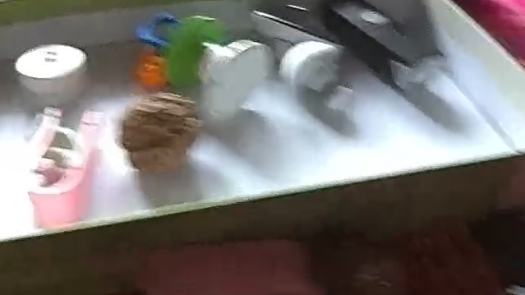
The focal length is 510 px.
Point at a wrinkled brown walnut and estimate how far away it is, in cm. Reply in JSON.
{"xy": [157, 131], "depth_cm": 16.3}
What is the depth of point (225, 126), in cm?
20.5
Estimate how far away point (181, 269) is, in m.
0.136
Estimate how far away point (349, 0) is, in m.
0.257
